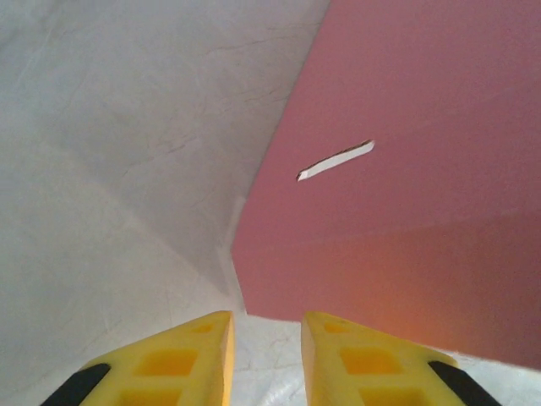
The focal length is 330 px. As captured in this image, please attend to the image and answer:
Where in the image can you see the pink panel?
(406, 221)

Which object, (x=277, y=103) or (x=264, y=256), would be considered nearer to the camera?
(x=264, y=256)

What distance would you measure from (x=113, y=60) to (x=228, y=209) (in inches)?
3.39

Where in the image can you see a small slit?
(335, 160)

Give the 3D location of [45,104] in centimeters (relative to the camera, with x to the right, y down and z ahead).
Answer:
(-8.9, -4.0, 13.3)

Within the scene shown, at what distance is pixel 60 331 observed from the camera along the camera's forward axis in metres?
0.121

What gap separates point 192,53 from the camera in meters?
0.171

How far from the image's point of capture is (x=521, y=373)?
262 millimetres

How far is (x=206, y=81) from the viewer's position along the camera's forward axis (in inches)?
6.78

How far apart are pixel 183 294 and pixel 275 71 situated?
0.446ft

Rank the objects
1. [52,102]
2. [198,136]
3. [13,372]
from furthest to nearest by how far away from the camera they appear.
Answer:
[198,136] > [52,102] > [13,372]

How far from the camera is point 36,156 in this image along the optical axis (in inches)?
5.03

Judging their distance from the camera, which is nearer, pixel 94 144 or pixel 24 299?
pixel 24 299

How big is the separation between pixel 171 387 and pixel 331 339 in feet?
0.114

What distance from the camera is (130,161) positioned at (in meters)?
0.145

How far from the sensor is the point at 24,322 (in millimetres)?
116

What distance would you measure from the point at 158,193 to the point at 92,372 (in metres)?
0.096

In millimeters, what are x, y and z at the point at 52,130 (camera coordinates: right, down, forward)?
(-86, -30, 132)

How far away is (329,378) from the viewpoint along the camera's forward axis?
2.42 inches
